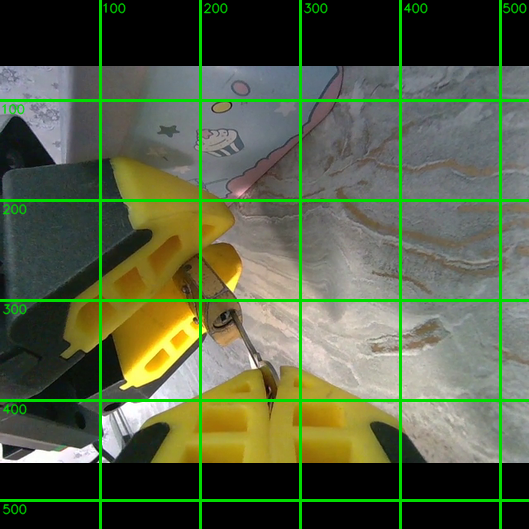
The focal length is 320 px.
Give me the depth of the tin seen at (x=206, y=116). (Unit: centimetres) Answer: 9.6
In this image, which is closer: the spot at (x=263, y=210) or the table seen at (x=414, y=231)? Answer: table seen at (x=414, y=231)
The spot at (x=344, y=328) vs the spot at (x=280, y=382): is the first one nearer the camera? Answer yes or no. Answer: No
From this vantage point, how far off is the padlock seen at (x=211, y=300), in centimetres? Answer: 9.5
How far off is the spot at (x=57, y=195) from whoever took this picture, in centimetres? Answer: 9.1
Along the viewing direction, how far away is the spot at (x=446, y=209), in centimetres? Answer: 7.6
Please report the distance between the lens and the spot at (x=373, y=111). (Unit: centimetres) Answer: 9.2
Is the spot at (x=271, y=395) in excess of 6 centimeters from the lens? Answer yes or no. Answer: Yes
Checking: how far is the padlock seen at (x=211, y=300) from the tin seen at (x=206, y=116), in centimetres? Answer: 5.5
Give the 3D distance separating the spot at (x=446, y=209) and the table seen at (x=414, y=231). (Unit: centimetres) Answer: 1.0
